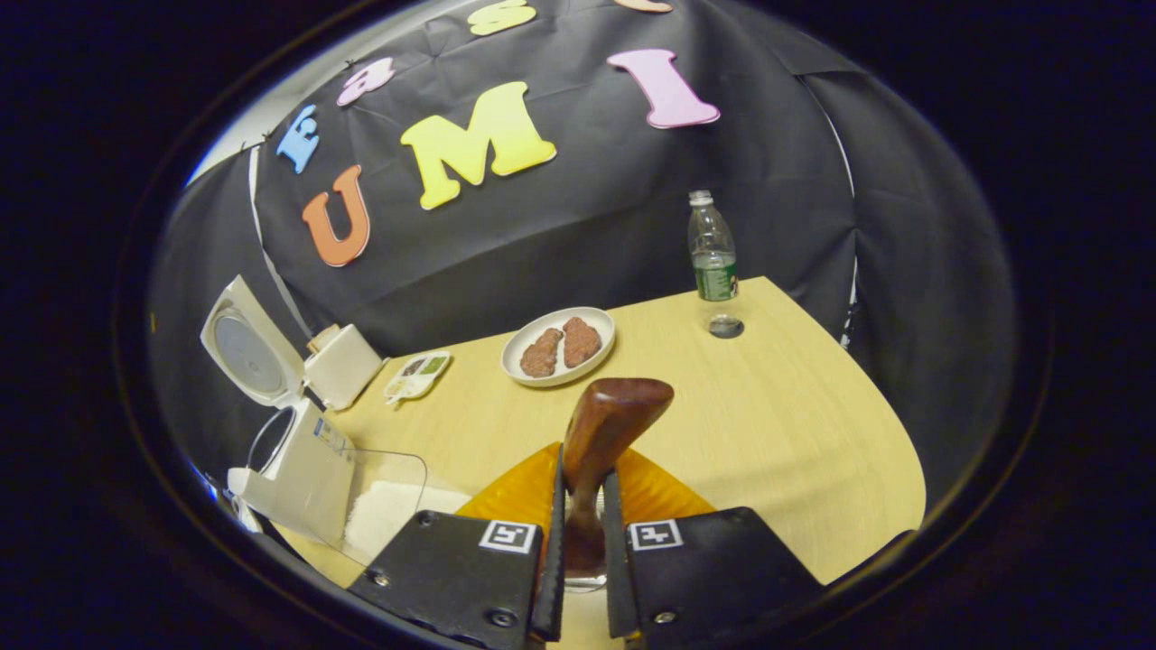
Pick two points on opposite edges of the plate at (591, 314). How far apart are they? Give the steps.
Actual size: about 19.8 cm
Opposite edges: (502, 366), (614, 329)
Apparent size = sqrt((614 - 502)^2 + (366 - 329)^2) = 118 px
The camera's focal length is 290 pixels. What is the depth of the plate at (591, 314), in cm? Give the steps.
Distance = focal length * actual size / apparent size = 290 * 19.8 / 118 = 48.7 cm
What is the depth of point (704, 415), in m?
0.28
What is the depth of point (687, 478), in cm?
21.7
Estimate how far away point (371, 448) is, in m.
0.38
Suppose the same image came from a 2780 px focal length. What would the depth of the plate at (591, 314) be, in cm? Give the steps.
Distance = focal length * actual size / apparent size = 2780 * 19.8 / 118 = 466.5 cm
